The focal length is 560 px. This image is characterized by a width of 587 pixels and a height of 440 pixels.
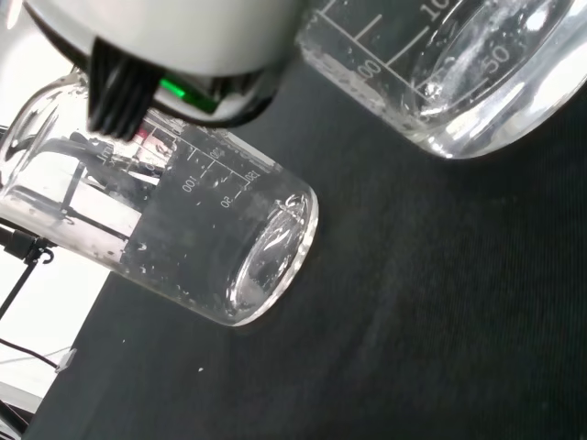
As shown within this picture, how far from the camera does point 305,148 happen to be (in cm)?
25.2

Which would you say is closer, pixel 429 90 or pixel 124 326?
pixel 429 90

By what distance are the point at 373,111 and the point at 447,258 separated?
0.126 ft

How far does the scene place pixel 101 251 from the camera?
0.179 m

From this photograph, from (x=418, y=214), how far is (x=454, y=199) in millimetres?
12

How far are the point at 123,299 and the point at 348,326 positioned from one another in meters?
0.320

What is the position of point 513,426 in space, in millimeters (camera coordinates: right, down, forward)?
(35, 33, 90)

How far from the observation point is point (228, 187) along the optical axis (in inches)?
7.41

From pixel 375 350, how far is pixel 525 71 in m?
0.069

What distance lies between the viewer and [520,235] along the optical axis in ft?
0.365

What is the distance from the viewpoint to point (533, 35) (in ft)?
0.365

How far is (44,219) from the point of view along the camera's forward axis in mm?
171

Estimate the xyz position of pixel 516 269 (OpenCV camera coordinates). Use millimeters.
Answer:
(42, 9, 107)

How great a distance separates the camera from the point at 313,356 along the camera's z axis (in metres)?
0.153

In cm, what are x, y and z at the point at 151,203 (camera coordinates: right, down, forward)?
(-4.6, -0.6, 17.9)

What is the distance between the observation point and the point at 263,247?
19.0 centimetres

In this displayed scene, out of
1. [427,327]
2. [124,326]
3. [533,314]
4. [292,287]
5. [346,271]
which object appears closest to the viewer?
[533,314]

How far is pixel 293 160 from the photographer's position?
258 mm

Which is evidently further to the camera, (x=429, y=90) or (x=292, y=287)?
(x=292, y=287)

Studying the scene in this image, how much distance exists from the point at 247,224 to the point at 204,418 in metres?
0.067

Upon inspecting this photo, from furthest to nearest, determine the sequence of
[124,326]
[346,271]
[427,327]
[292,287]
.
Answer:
1. [124,326]
2. [292,287]
3. [346,271]
4. [427,327]

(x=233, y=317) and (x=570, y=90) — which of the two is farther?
(x=233, y=317)

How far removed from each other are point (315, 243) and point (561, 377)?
0.358ft
